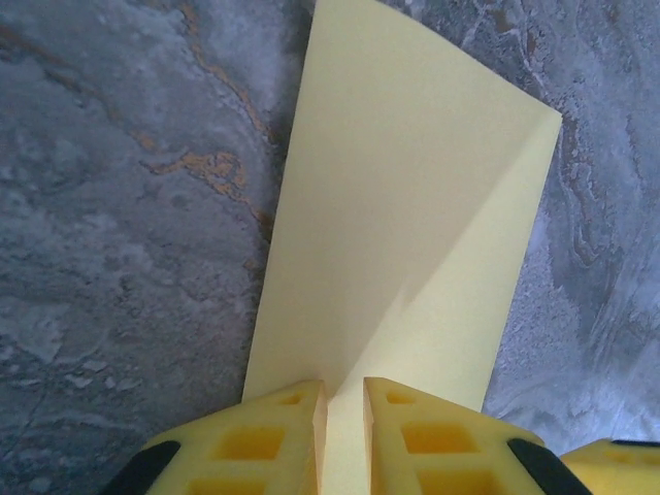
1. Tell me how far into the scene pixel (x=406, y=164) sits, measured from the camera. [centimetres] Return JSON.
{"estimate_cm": 8.9}
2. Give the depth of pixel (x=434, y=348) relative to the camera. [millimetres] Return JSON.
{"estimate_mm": 116}
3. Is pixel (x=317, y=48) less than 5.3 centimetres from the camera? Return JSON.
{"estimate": false}
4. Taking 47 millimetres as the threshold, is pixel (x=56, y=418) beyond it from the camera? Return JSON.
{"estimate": true}
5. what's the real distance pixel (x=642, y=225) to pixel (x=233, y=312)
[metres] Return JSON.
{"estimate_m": 0.222}
